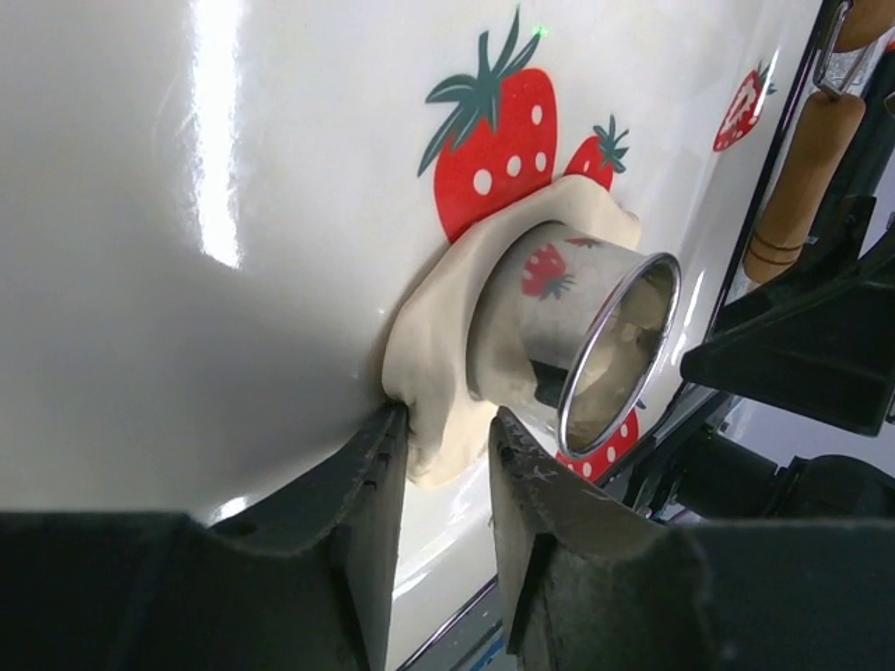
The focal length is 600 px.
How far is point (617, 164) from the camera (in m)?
0.190
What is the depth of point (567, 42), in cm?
14.3
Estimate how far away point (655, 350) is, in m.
0.184
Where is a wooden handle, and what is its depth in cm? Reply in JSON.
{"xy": [825, 129], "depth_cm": 31.8}
